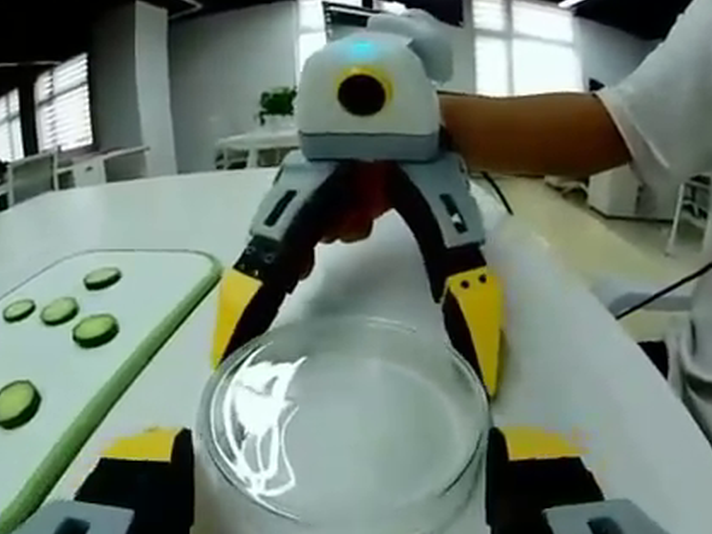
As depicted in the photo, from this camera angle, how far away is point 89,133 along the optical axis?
358.2 centimetres

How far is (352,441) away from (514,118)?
278 mm

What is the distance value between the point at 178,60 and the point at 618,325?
5510mm

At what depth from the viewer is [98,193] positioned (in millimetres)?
656

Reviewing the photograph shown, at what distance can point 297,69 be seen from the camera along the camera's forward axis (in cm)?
407.2

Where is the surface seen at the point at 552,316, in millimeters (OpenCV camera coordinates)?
(120, 31, 196)

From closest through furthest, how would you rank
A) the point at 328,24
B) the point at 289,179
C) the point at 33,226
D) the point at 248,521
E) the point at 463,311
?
the point at 248,521 → the point at 463,311 → the point at 289,179 → the point at 33,226 → the point at 328,24

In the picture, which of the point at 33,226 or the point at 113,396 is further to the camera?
the point at 33,226

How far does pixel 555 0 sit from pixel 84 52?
253.27 inches

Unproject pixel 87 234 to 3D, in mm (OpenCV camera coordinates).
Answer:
(-345, -39, 371)

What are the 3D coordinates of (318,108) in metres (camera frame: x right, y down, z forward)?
(-0.018, -0.079, 0.167)

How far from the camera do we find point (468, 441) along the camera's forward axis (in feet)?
0.390

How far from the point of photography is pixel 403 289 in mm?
235

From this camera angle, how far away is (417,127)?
6.67 inches

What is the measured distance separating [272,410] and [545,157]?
299 millimetres

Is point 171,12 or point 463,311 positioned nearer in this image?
point 463,311

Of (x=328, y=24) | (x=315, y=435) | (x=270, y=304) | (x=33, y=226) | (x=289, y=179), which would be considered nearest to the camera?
(x=315, y=435)

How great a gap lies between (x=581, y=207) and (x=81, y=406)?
4.048 meters

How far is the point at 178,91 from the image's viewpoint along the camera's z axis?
4.196 meters

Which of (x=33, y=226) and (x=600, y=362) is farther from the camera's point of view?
(x=33, y=226)

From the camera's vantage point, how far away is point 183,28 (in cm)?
383.9

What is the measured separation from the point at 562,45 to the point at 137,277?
18.069ft

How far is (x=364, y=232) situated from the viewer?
24.4 centimetres
